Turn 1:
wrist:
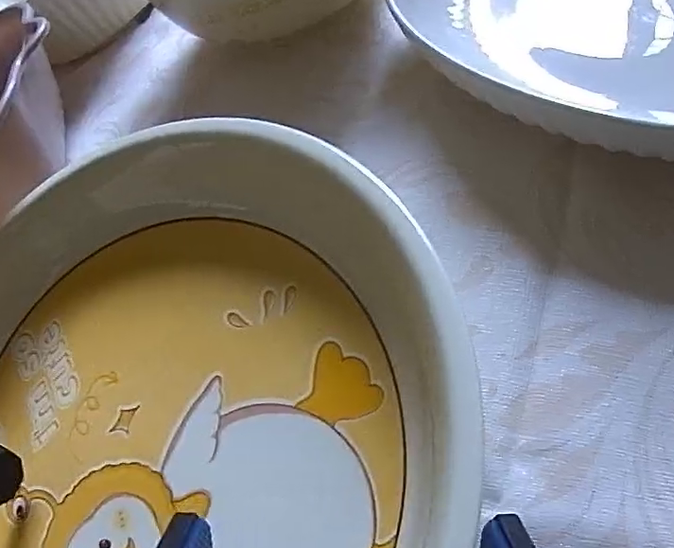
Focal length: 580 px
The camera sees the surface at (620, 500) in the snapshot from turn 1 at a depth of 4.3 inches.
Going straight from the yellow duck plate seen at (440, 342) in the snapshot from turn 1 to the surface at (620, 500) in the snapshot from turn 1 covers 2.2 inches.
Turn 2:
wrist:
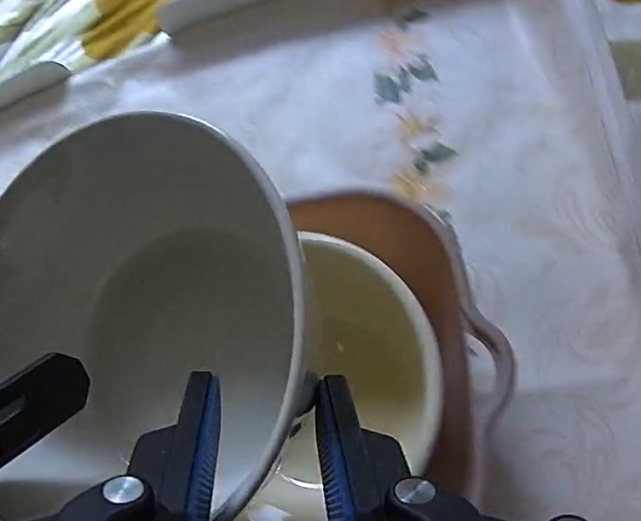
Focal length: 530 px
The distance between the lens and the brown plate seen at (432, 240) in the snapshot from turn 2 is 6.6 inches.
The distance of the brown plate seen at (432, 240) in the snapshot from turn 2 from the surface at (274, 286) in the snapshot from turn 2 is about 2.3 inches.
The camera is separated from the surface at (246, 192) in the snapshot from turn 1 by 6.1 inches.
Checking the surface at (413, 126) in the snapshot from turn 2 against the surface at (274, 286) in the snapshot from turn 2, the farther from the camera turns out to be the surface at (413, 126) in the snapshot from turn 2.
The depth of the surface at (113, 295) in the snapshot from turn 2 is 6.2 inches.
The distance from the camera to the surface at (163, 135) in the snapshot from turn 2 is 5.2 inches.
